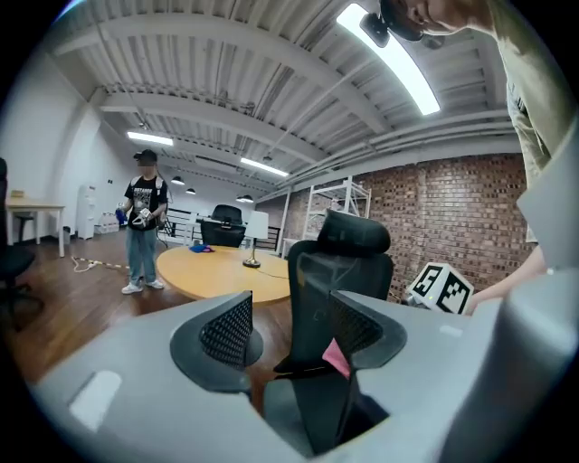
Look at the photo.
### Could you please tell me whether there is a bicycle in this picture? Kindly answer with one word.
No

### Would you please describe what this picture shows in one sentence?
A wide-angle view of an office-like room with a round wooden table, dark office chairs, a brick wall and a person standing on the left, with gripper jaws in the foreground.

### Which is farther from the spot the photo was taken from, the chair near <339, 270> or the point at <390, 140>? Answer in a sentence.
Between the point at <390, 140> and the chair near <339, 270>, the one that lies farther from the camera is the point at <390, 140>.

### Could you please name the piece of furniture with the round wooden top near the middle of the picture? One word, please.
Table

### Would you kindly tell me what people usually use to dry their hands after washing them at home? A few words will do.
A hand towel

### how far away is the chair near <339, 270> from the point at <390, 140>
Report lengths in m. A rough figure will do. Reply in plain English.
Straight-line distance, the point at <390, 140> to the chair near <339, 270>: 2.3 m.

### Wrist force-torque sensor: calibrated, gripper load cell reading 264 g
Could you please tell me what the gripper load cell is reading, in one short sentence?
The gripper load cell is reading 264 g.

